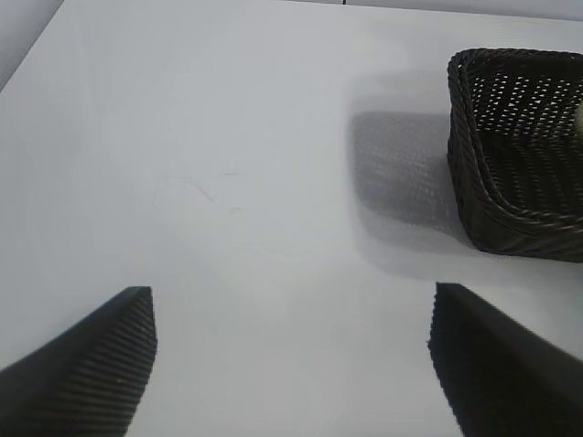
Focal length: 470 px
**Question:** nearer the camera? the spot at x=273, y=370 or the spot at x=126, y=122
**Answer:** the spot at x=273, y=370

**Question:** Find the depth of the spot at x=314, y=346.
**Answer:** 35.8cm, roughly.

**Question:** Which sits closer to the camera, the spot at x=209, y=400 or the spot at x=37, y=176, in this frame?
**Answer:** The spot at x=209, y=400, I think.

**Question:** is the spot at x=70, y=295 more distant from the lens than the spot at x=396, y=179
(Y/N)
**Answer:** N

